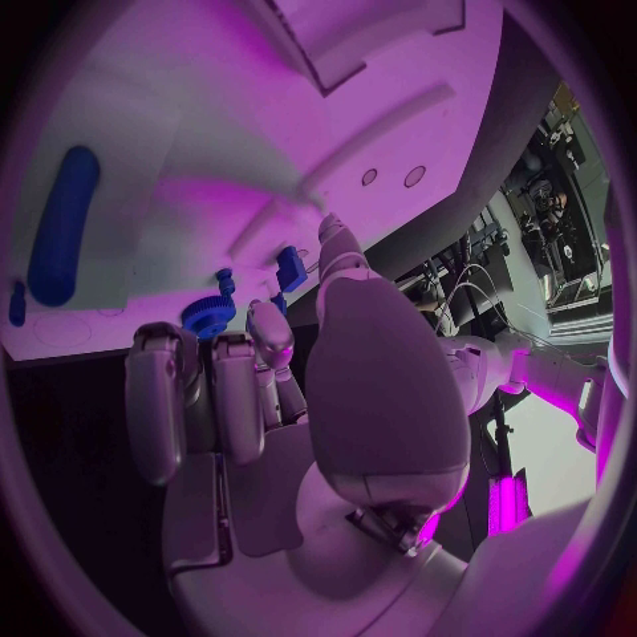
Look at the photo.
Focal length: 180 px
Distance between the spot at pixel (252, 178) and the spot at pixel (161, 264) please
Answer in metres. 0.078 metres
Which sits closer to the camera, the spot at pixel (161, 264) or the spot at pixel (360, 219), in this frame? the spot at pixel (161, 264)
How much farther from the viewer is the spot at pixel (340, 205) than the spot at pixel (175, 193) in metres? 0.055 metres
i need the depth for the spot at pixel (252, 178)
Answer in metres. 0.082 metres
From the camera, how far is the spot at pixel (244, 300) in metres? 0.209 metres
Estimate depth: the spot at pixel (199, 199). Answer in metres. 0.076 metres
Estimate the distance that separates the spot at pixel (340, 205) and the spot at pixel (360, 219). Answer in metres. 0.036 metres
